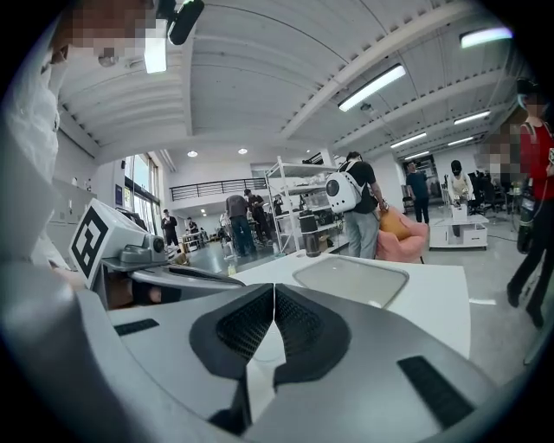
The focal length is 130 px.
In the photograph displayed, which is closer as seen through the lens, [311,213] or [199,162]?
[311,213]

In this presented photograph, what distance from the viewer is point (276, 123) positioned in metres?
2.469

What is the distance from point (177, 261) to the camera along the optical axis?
242.4cm

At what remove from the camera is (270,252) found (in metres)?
2.964

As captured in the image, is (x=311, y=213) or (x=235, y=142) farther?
(x=235, y=142)

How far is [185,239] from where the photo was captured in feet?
18.102

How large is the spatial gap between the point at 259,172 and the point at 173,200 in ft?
17.704

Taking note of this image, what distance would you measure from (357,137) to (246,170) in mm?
6177

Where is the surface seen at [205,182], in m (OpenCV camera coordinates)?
(-4.131, -2.131, 6.897)

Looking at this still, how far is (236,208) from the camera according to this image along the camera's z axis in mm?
2915

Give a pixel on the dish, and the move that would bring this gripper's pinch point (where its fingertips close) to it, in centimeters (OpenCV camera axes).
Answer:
(351, 279), offset (25.4, 14.8, 27.5)

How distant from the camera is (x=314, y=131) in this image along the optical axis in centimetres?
301.3

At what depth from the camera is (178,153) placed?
5.637 metres

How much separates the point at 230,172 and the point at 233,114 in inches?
227.08

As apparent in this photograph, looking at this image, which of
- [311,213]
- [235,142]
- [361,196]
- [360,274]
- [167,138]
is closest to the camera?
[360,274]

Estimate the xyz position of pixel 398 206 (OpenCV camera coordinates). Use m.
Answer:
(5.283, -0.545, 4.473)

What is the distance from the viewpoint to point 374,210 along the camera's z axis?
1.272 meters

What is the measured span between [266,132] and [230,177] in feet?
17.582
